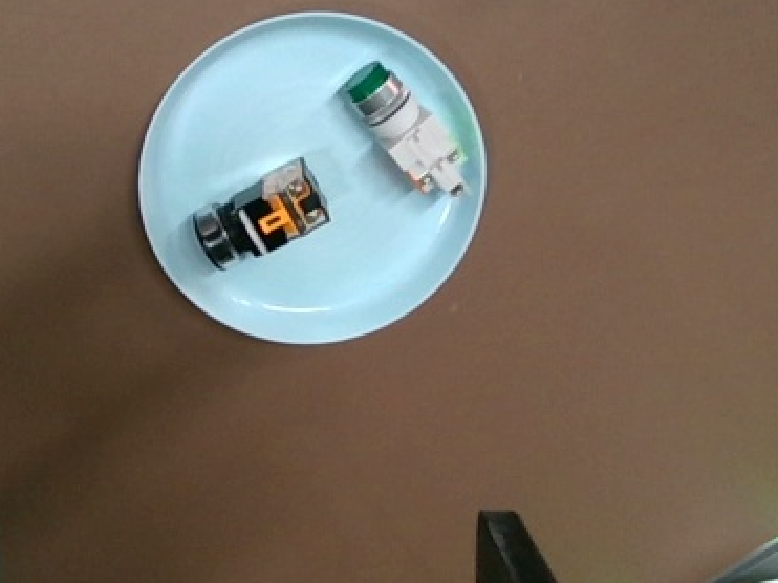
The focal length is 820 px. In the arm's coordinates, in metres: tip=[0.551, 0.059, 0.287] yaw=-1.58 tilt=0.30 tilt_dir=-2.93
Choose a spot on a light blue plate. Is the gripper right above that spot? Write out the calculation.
Light blue plate: at (256, 105)
Going straight down, the gripper lands at: (236, 141)
Offset right in the picture ≈ 0.011 m
Offset up in the picture ≈ 0.019 m
Picture right, in the arm's axes = (cos(yaw), sin(yaw)) = (cos(-1.58), sin(-1.58)) = (-0.009, -1.000)
Picture up, in the arm's axes = (-sin(yaw), cos(yaw)) = (1.000, -0.009)
Move = offset right × picture right + offset up × picture up = 0.011 × (-0.009, -1.000) + 0.019 × (1.000, -0.009) = (0.019, -0.011) m
New position = tip + move = (0.551, 0.059) + (0.019, -0.011) = (0.570, 0.048) m
Distance to move = √(0.019² + (-0.011)²) = 0.022 m
Lined up (within 0.02 m)? 0.022 ≥ 0.02, so no
